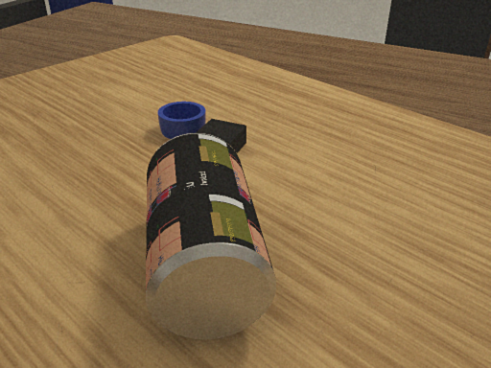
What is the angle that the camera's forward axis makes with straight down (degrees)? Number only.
57
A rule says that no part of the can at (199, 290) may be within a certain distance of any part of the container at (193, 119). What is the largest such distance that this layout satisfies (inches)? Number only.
4.3
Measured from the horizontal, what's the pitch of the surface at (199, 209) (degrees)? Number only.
4
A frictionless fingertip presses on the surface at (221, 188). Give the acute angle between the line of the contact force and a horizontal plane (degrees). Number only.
71
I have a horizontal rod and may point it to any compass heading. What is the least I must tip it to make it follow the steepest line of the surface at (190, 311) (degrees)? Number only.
90
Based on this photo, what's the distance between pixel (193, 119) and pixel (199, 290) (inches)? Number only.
9.3
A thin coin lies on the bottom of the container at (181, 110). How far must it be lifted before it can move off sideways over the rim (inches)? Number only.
0.7
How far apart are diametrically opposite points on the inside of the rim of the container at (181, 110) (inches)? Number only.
1.4
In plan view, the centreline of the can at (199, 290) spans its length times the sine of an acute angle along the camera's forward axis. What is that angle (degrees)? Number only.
81
